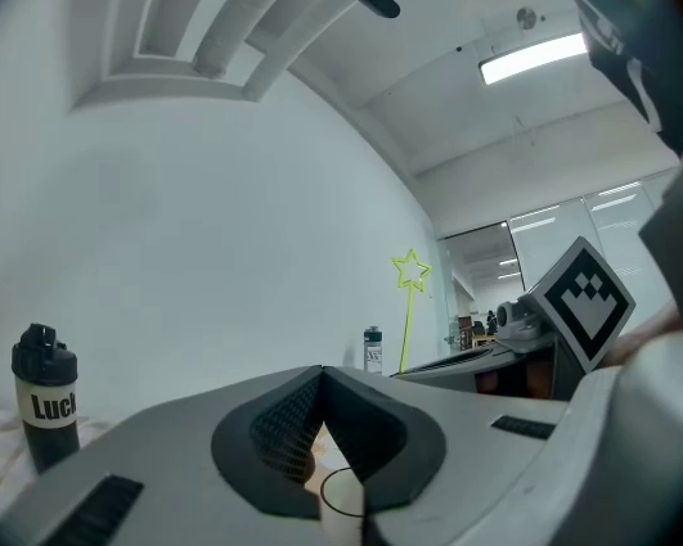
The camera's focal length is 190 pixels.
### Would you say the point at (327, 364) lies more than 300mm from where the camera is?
Yes.

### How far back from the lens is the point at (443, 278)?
2185mm.

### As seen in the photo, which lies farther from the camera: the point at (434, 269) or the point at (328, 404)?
The point at (434, 269).

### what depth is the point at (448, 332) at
1863mm.

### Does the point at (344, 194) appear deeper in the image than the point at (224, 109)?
Yes.

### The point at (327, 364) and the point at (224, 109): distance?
994mm.

